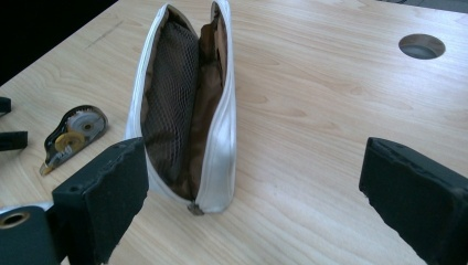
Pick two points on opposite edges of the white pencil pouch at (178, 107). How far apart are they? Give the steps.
Real size ≈ 7.3 cm
Edges: (130, 107), (235, 107)
Size in pixels = 235 − 130 = 105 px
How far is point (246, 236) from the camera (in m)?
0.215
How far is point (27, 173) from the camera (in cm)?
29.5
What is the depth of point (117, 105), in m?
0.335
